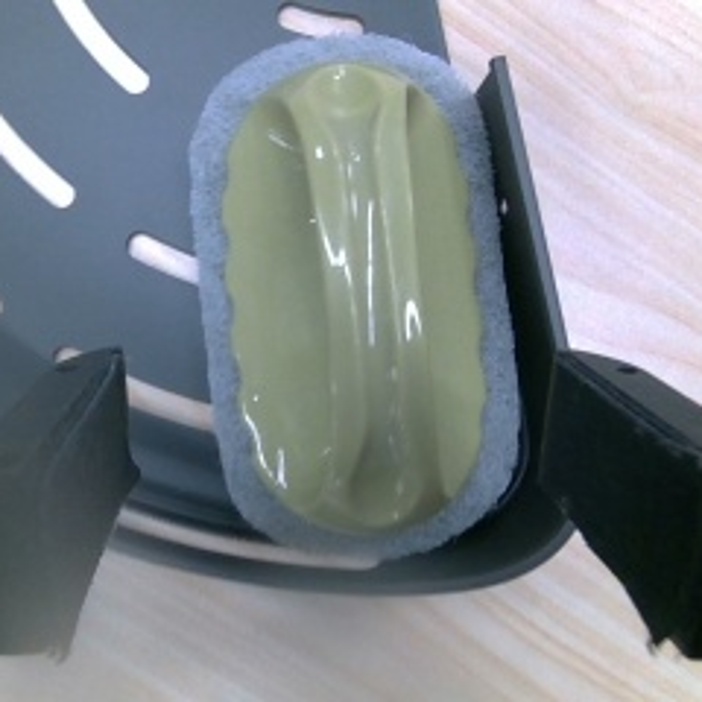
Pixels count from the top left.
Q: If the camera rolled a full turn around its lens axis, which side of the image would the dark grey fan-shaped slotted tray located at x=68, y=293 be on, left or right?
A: left
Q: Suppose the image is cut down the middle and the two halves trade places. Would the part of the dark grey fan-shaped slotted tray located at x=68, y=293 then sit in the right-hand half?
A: yes
